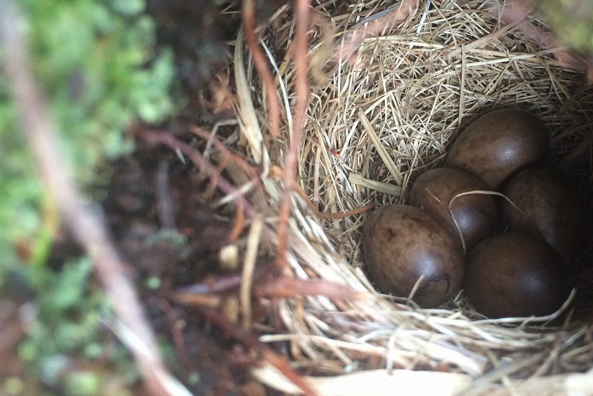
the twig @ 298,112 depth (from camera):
123 millimetres
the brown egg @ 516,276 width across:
17 millimetres
